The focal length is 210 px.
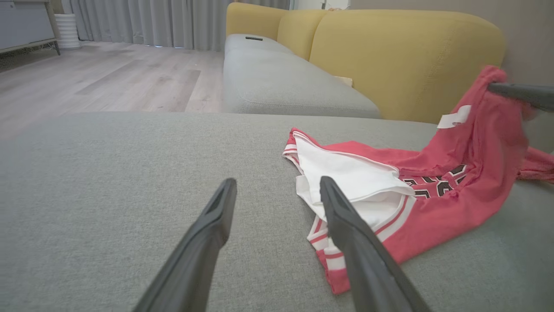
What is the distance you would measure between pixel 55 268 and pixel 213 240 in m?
0.187

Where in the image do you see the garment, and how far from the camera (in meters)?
(433, 190), 0.286 meters

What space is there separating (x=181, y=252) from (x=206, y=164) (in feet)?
0.748

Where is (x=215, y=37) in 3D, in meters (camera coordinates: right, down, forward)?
(-0.966, -2.014, 3.292)

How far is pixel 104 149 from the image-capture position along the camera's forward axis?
0.287 meters

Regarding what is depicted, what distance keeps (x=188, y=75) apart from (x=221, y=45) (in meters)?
1.708

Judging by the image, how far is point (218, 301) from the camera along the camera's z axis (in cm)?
16.2

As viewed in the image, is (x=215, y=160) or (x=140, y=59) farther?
(x=140, y=59)

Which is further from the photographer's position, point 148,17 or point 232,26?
point 148,17

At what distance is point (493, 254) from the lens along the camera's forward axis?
235mm

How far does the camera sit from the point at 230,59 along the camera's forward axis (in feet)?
3.995

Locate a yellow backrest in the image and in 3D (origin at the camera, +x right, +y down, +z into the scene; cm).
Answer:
(407, 56), at (46.0, -38.2, 72.5)

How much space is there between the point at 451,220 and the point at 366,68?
34.60 inches

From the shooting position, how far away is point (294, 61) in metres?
1.158

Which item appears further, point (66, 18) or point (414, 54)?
point (66, 18)

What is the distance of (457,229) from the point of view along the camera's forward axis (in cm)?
24.2

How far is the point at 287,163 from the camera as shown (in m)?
0.304

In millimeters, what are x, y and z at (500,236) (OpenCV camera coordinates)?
(290, 93, 257)

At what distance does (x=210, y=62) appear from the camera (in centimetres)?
260.9
